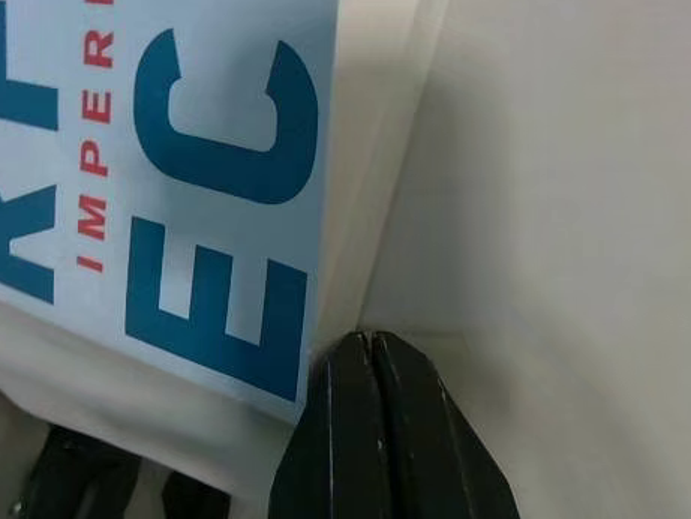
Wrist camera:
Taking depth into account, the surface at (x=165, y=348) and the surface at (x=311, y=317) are 3.0 centimetres apart.
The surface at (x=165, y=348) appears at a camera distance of 10.1 centimetres.
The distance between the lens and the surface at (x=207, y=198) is 9.0 centimetres.
